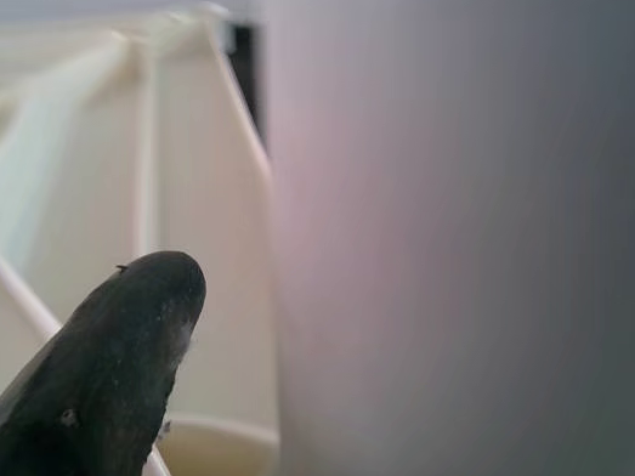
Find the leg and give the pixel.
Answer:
(477, 236)

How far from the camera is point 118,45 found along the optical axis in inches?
13.57

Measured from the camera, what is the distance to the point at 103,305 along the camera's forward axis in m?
0.075

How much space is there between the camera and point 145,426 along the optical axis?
70mm

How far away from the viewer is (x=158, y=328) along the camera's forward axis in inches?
2.87

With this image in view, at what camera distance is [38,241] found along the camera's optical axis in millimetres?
158

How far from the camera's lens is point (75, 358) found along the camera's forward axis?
0.063m

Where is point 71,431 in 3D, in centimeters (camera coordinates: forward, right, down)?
(5.7, -2.9, 2.3)

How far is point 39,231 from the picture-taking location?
16.3 cm

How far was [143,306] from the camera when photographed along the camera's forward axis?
73mm

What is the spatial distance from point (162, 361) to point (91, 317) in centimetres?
1.2

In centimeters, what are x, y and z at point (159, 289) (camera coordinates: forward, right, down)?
(7.6, -2.4, 0.8)

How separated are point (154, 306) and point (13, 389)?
20 millimetres

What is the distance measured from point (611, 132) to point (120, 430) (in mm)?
116
